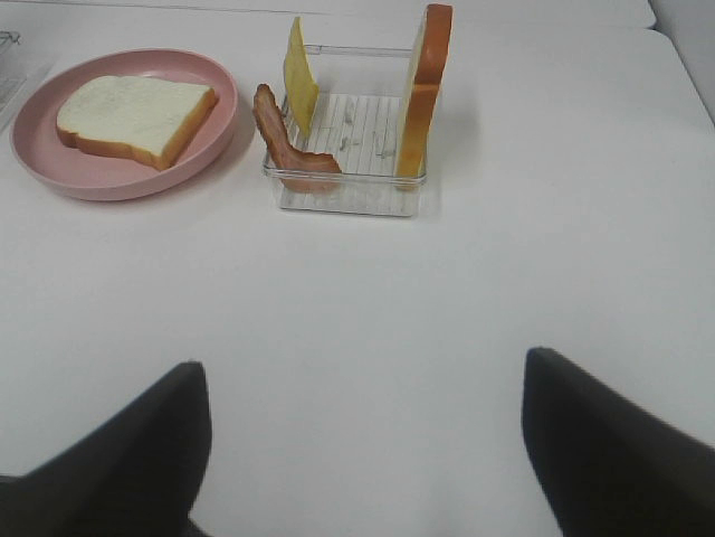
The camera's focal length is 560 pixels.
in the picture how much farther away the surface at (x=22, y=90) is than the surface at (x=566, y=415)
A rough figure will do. 501 millimeters
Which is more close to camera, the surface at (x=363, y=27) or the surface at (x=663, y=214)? the surface at (x=663, y=214)
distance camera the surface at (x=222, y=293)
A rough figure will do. 428 millimeters
